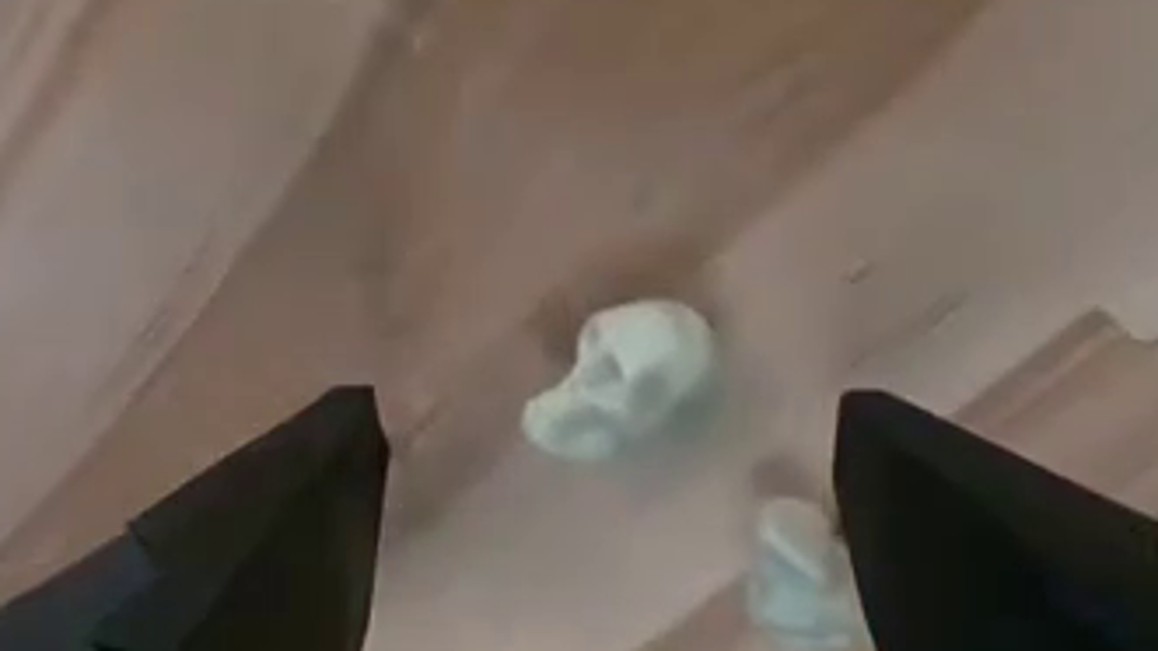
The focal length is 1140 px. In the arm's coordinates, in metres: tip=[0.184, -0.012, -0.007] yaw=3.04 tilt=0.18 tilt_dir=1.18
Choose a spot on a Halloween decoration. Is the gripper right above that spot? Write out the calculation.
Halloween decoration: at (617, 372)
Where the gripper would land: (623, 378)
Gap right in the picture: about -0.001 m
Gap up in the picture: about 0.001 m
Picture right, in the arm's axes = (cos(yaw), sin(yaw)) = (cos(3.04), sin(3.04)) = (-0.995, 0.101)
Picture up, in the arm's axes = (-sin(yaw), cos(yaw)) = (-0.101, -0.995)
Move = gap right * picture right + gap up * picture up = -0.001 * (-0.995, 0.101) + 0.001 * (-0.101, -0.995) = (0.001, -0.001) m
Goal = tip + move = (0.184, -0.012) + (0.001, -0.001) = (0.185, -0.013) m
Distance to move = sqrt(0.001^2 + (-0.001)^2) = 0.001 m
Lined up (within 0.02 m)? 0.001 < 0.02, so yes
